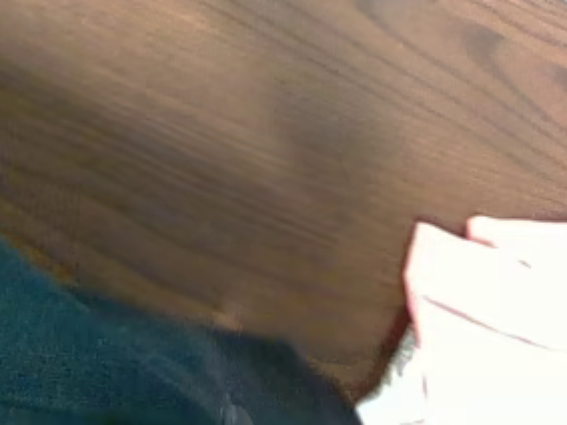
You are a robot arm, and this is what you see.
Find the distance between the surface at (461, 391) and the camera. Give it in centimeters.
It's about 36.4cm away.
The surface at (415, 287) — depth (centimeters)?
38.9cm from the camera.
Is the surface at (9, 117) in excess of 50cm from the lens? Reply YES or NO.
NO
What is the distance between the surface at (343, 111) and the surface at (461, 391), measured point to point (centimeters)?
It's about 18.2cm.
